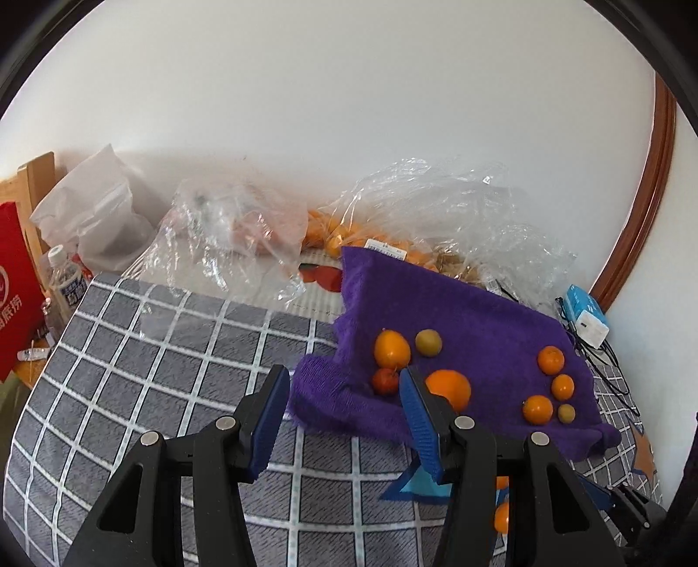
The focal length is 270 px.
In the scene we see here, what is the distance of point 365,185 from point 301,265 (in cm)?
14.7

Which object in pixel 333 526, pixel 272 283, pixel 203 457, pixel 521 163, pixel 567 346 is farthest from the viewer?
pixel 521 163

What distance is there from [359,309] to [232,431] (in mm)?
179

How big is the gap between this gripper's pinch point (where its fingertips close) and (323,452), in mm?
81

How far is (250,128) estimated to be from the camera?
33.9cm

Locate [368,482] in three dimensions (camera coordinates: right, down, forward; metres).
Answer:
(0.017, 0.125, 0.156)

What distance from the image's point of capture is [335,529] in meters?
0.125

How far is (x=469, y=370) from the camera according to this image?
0.254 metres

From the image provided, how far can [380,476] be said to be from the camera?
161mm

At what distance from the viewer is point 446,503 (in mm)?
148

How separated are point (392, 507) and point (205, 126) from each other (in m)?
0.540

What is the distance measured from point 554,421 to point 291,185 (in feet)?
1.632

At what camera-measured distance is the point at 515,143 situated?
32.9 cm

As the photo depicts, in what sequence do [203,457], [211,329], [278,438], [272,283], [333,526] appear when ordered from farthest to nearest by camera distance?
[272,283]
[211,329]
[278,438]
[333,526]
[203,457]

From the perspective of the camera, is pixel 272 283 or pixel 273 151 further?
pixel 273 151

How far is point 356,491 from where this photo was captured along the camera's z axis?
15.0cm

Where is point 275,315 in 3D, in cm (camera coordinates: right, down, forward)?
(-6.5, 1.2, 24.7)

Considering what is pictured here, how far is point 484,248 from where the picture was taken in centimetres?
38.4

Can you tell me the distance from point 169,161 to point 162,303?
32.9cm

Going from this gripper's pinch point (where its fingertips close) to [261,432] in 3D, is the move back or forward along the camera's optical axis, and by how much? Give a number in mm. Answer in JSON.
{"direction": "back", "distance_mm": 57}

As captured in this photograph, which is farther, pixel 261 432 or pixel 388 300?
pixel 388 300

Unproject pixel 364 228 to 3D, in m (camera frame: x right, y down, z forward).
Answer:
(0.028, -0.104, 0.367)

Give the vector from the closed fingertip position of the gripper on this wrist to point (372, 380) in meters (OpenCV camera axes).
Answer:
(0.023, 0.027, 0.078)

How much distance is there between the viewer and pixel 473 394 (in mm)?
232

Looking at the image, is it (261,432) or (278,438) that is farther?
(278,438)

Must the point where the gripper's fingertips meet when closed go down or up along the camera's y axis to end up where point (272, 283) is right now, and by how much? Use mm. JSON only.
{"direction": "up", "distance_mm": 54}

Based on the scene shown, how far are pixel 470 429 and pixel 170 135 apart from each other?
548 mm
